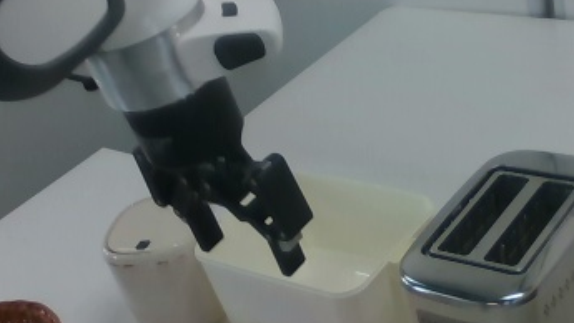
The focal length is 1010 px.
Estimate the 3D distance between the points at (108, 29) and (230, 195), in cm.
16.5
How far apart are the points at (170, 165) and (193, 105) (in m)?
0.050
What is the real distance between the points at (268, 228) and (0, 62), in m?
0.236
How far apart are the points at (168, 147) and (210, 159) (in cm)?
2.9
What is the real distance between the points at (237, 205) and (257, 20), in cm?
13.9
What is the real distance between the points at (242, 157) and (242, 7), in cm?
10.6
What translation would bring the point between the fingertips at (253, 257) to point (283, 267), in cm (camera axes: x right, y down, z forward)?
2.7, 0.5, -4.2
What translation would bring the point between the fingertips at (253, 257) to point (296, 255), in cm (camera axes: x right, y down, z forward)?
3.7, -0.4, -4.6
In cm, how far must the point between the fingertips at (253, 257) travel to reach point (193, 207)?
6.2
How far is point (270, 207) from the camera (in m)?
0.703
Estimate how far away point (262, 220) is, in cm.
72.7
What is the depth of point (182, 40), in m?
0.644
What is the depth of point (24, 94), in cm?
58.5
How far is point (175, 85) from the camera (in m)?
0.657
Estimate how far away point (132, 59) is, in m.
0.640
